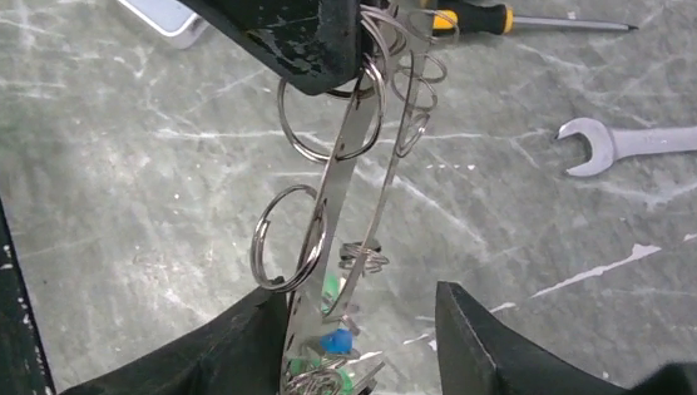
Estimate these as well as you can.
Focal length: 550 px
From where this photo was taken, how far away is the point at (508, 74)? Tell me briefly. 39.8 cm or so.
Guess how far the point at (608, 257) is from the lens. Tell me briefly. Approximately 37.6 cm.
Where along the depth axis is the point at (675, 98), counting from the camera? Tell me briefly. It's 39.2 cm away.
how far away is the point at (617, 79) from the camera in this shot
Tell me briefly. Close to 39.5 cm.
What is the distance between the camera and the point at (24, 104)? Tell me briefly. Maybe 40.7 cm.
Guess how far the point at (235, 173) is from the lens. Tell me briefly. Around 39.4 cm.
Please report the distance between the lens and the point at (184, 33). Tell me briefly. Estimated at 39.2 cm.
